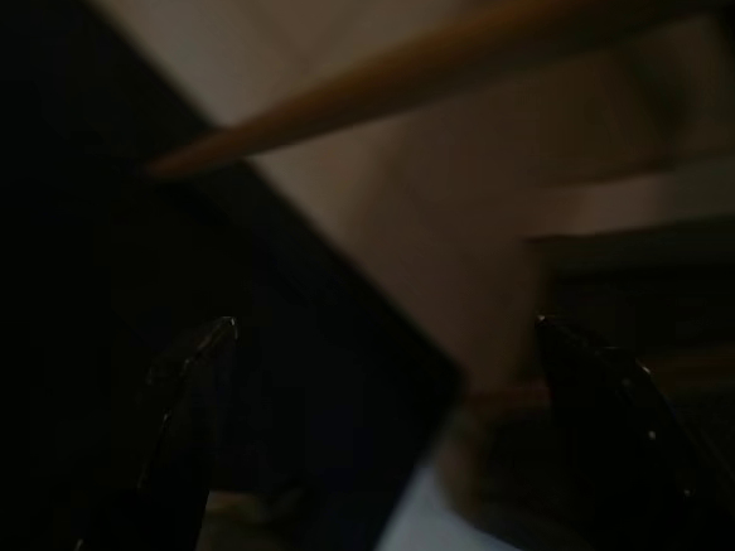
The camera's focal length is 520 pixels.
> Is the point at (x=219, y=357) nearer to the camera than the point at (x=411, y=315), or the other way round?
point at (x=219, y=357)
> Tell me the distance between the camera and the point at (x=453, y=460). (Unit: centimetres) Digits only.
93.6
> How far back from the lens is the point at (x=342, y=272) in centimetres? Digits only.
85.3
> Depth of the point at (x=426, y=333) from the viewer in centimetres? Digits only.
92.9
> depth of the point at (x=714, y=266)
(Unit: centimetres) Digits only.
89.2
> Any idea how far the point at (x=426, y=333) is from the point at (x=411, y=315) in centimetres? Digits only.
4.6
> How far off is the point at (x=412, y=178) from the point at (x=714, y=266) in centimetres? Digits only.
54.3
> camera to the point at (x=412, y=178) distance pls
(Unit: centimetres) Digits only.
92.8
